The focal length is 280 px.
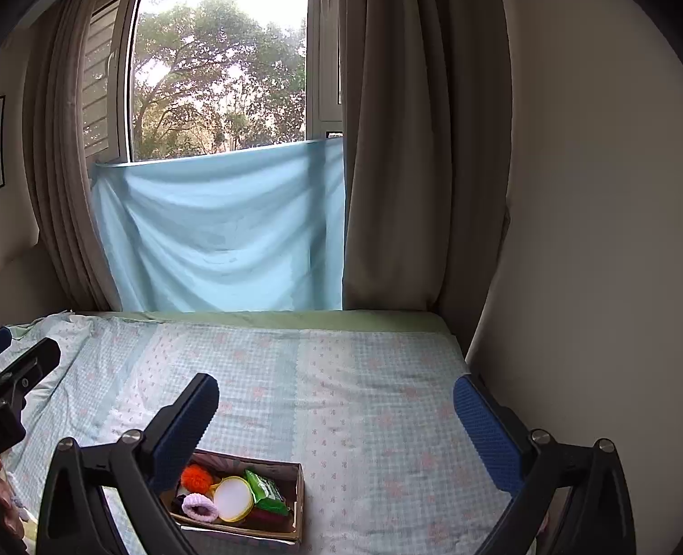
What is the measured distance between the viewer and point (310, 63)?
0.809m

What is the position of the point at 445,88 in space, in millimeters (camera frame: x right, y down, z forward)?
(323, -592, 676)

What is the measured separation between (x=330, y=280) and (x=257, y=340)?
47.0 cm

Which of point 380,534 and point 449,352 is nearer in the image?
point 380,534

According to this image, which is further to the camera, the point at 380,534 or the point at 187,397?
the point at 380,534

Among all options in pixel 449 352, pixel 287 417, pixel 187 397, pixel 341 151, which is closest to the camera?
pixel 187 397

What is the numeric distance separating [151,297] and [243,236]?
62.2 cm

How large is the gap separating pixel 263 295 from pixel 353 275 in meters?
0.457

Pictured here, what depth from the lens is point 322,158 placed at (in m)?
0.984

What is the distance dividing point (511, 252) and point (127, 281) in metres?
1.682

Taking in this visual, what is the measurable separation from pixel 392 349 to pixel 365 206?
46.0 cm

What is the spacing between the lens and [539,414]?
0.578 m

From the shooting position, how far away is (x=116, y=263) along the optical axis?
1.022 metres

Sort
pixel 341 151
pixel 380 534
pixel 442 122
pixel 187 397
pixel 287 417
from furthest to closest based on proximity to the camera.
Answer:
1. pixel 341 151
2. pixel 442 122
3. pixel 287 417
4. pixel 380 534
5. pixel 187 397

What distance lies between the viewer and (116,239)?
1003 mm

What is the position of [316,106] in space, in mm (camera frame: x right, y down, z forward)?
(-88, -638, 895)

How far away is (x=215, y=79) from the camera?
824 millimetres

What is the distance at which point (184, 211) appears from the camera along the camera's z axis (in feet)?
3.341

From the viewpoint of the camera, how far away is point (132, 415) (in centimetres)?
55.5

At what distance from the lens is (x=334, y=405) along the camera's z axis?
66.4 cm

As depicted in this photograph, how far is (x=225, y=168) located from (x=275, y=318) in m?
0.620

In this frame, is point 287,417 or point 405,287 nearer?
point 287,417

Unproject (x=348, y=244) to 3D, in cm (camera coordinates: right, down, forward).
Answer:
(2.4, -11.2, 95.5)
